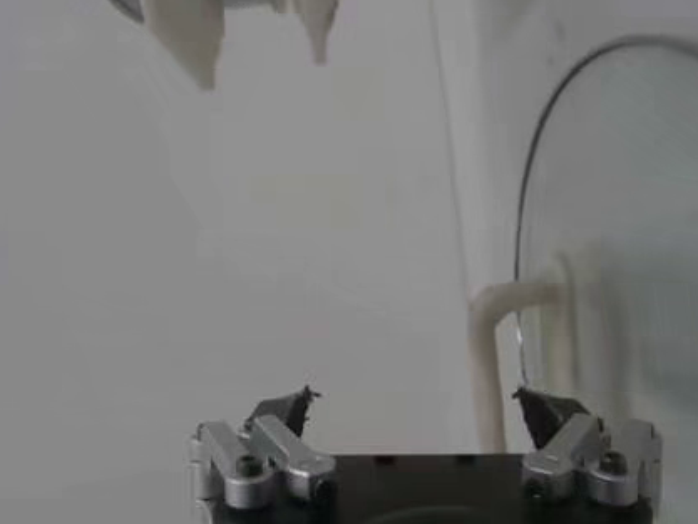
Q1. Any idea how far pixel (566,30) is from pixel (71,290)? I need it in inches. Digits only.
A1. 20.1

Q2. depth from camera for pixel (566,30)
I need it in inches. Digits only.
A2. 11.0

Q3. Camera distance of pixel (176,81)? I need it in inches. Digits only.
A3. 23.2

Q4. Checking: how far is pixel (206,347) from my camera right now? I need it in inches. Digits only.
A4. 22.4

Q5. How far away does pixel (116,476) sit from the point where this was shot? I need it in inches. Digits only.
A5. 22.0

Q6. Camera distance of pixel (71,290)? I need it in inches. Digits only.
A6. 22.5

